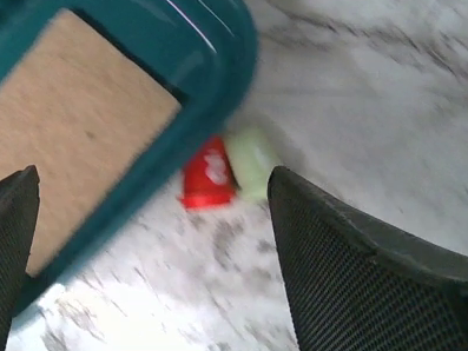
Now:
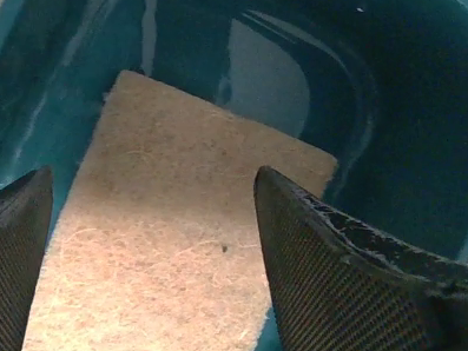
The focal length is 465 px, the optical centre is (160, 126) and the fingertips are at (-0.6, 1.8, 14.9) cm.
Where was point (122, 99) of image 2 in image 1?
[58, 25]
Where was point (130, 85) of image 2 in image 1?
[65, 18]
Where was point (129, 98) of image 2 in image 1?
[62, 26]
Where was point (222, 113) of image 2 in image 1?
[116, 53]
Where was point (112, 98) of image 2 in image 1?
[53, 22]
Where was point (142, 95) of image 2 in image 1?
[71, 27]
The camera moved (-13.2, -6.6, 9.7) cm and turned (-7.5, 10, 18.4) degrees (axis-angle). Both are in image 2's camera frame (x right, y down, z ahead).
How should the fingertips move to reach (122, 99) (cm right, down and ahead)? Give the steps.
In image 1: (58, 25)
Lens distortion: small
Without the rotation = (58, 25) rotated by (7.5, -10, -18.4) degrees = (-76, 7)
Disparity in x = -76 - 122 = -198 px
Pixels from centre = -76 - 160 = -236 px
Depth = (focal length * move right - pixels from centre * move ahead) / disparity = (465 * (-13.2) - (-236) * 9.7) / (-198) = (-6138 - (-2289.2)) / (-198) = -3848.8 / (-198) = 19.4 cm
Right of the camera = (x - centre x) * depth / focal length = (122 - 160) * 19.4 / 465 = -1.6 cm
Down from the camera = (y - centre y) * depth / focal length = (99 - 126) * 19.4 / 465 = -1.1 cm
From the fingertips = (right, down, depth) - fingertips = (-1.6, -1.1, 19.4) - (-0.6, 1.8, 14.9) = (-1.0, -2.9, 4.5) cm
Between the fingers? no
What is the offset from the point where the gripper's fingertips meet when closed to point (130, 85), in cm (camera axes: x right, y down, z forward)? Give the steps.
In image 1: (65, 18)
Lens distortion: small
Without the rotation = (65, 18) rotated by (7.5, -10, -18.4) degrees = (-71, -3)
Disparity in x = -71 - 130 = -201 px
Pixels from centre = -71 - 160 = -231 px
Depth = (focal length * move right - pixels from centre * move ahead) / disparity = (465 * (-13.2) - (-231) * 9.7) / (-201) = (-6138 - (-2240.7)) / (-201) = -3897.3 / (-201) = 19.4 cm
Right of the camera = (x - centre x) * depth / focal length = (130 - 160) * 19.4 / 465 = -1.3 cm
Down from the camera = (y - centre y) * depth / focal length = (85 - 126) * 19.4 / 465 = -1.7 cm
From the fingertips = (right, down, depth) - fingertips = (-1.3, -1.7, 19.4) - (-0.6, 1.8, 14.9) = (-0.7, -3.5, 4.5) cm
Between the fingers? no
